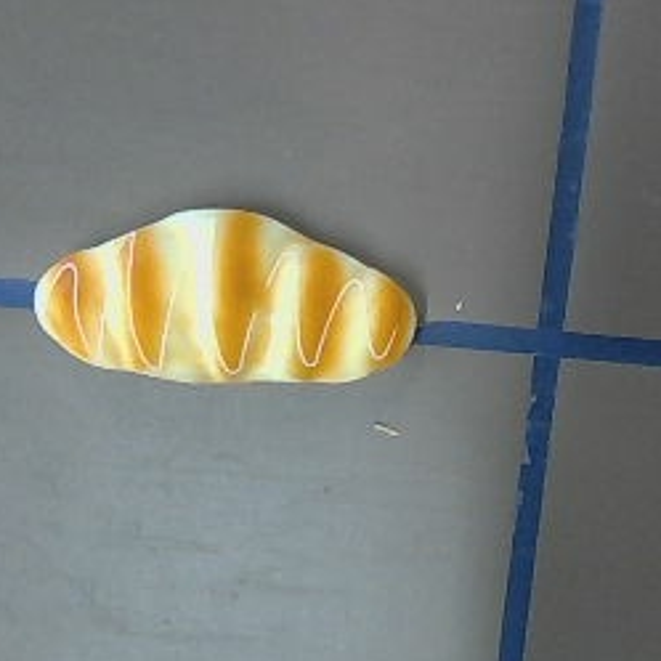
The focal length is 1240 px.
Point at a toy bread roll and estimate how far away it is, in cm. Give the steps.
Location: (211, 293)
Endpoints: (35, 295), (407, 295)
Span in the image = 407 - 35 = 372 px
Actual span ~ 13.2 cm
Depth = focal length * actual span / span in the image = 1240 * 13.2 / 372 = 44.0 cm
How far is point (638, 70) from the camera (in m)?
0.443
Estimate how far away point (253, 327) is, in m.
0.434
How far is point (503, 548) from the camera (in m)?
0.482
